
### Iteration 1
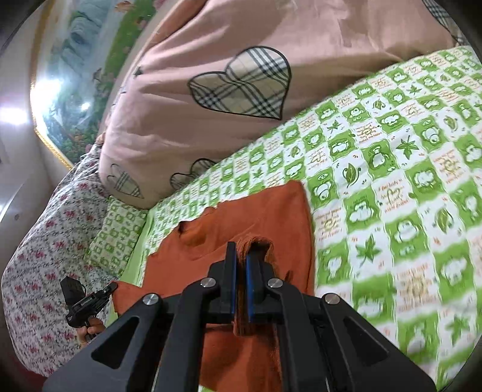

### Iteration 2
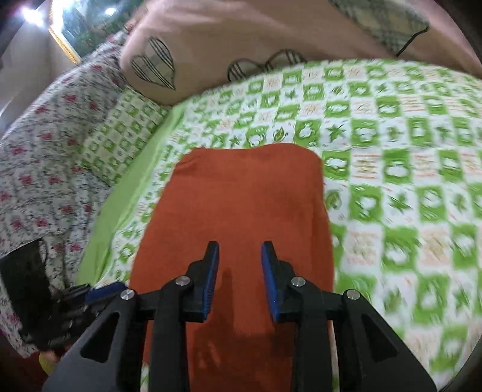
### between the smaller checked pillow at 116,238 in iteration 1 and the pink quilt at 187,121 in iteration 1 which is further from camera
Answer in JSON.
{"answer": "smaller checked pillow"}

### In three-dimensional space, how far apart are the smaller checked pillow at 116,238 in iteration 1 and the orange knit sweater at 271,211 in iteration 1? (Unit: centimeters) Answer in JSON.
{"answer_cm": 73.4}

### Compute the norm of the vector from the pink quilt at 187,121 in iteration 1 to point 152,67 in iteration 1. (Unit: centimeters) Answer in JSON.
{"answer_cm": 16.7}

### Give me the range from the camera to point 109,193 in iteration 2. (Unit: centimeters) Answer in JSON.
{"answer_cm": 54.0}

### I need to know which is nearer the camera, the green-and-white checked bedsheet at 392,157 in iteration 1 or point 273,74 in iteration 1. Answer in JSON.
{"answer": "green-and-white checked bedsheet at 392,157 in iteration 1"}

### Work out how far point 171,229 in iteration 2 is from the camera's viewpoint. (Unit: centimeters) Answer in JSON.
{"answer_cm": 20.7}

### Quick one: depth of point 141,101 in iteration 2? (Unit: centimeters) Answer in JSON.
{"answer_cm": 52.1}

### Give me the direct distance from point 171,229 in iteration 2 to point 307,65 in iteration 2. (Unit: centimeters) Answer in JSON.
{"answer_cm": 36.4}

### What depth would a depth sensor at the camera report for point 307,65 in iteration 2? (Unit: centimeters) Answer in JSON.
{"answer_cm": 27.1}

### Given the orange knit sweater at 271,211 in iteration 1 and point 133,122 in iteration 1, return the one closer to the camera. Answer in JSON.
{"answer": "orange knit sweater at 271,211 in iteration 1"}

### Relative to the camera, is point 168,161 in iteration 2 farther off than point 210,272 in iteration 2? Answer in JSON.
{"answer": true}

